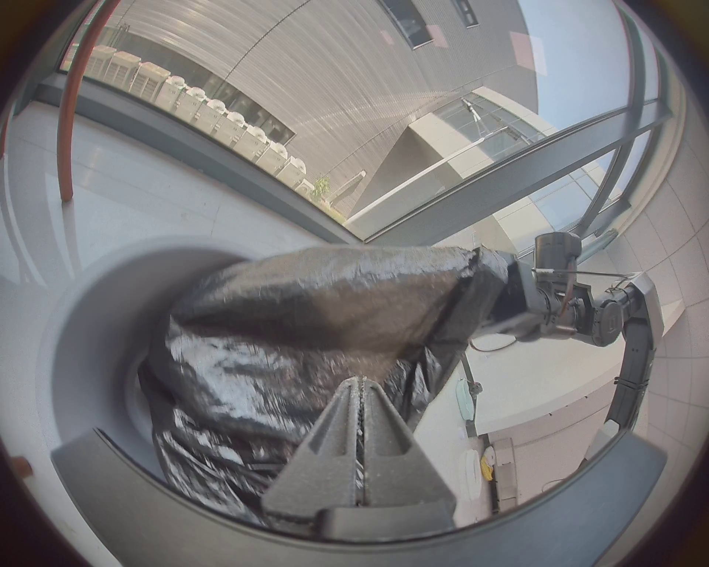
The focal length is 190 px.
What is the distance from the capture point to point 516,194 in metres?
0.58

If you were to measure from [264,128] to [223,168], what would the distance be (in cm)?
15.0

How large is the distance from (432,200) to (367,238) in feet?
1.16

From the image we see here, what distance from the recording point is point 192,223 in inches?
12.16

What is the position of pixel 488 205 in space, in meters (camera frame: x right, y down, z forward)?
(0.530, -0.311, 0.630)

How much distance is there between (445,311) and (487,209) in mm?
744

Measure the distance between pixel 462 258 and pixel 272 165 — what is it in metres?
0.58

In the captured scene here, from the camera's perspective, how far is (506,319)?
0.14m

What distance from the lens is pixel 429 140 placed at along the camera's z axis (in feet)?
1.72

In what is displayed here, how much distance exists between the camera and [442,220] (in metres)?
0.73

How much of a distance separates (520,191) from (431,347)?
0.83 m

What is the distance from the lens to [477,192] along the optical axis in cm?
66.4

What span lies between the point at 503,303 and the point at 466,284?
51 mm

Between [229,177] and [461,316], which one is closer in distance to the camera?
[461,316]

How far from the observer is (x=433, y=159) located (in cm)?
58.9

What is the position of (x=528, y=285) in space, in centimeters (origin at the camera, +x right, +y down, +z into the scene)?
(14.3, 0.2, 12.4)

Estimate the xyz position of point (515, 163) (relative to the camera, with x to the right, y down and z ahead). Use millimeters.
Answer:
(680, -508, 576)

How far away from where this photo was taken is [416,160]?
0.58 metres

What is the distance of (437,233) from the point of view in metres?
0.74
